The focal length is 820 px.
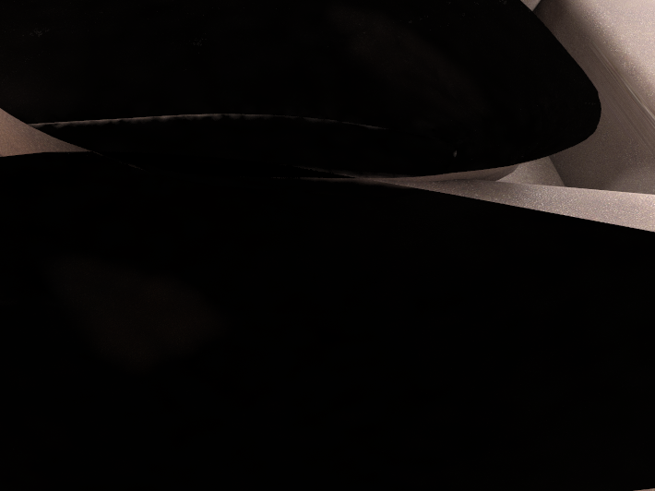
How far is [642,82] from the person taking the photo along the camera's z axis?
46.9 inches

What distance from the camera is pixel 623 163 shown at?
3.93 feet

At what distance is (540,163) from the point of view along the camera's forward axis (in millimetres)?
1356

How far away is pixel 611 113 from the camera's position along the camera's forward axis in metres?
1.24

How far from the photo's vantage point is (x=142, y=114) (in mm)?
1233

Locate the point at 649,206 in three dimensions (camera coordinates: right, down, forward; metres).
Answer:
(0.36, -0.04, 0.91)

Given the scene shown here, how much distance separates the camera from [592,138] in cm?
129

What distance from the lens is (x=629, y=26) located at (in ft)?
4.41

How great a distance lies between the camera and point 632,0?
1.45m

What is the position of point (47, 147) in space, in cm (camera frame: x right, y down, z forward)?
(-32, -11, 91)

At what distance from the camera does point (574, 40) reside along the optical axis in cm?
138
